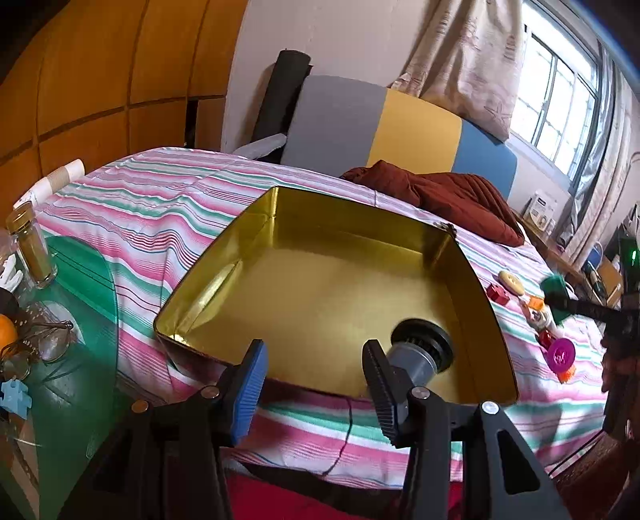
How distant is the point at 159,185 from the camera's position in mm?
387

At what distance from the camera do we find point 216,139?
120.7 cm

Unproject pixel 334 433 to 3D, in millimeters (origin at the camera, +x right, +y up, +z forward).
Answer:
(14, -112, 154)

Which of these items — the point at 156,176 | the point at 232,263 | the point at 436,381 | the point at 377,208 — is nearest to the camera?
the point at 436,381

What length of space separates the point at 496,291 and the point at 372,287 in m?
0.23

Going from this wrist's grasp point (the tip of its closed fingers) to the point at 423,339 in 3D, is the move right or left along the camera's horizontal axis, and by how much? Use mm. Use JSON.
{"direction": "right", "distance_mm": 75}

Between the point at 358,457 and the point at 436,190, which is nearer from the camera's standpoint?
the point at 358,457

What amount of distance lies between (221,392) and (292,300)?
6.51 inches

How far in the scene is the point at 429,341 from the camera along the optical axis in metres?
0.15

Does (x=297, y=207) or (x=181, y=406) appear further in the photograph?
(x=297, y=207)

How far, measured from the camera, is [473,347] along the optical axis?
0.21 meters

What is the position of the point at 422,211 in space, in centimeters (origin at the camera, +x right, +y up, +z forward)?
(25.9, 16.4, 53.7)

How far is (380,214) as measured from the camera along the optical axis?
335mm

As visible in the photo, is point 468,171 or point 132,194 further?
point 468,171

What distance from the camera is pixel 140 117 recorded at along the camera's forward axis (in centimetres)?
58.7

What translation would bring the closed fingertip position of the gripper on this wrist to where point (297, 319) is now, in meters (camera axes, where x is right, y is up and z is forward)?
(-0.015, -0.002, 0.094)

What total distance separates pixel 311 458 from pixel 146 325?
17.4 cm

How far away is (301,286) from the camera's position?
0.26 m

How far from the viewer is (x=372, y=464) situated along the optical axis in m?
0.14

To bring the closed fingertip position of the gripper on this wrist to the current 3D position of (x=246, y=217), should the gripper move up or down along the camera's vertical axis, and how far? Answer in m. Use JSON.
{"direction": "up", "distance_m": 0.105}

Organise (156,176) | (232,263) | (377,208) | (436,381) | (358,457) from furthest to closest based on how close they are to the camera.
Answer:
(156,176) > (377,208) > (232,263) > (436,381) > (358,457)

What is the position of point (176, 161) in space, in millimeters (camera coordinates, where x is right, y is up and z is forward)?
(-354, 302, 504)

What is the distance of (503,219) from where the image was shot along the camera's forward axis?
56.2 centimetres

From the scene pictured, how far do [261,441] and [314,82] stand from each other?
1232mm

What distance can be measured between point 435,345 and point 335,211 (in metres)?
0.24

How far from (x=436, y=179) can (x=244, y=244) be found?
0.73 m

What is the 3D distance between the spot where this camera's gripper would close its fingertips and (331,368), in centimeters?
7.4
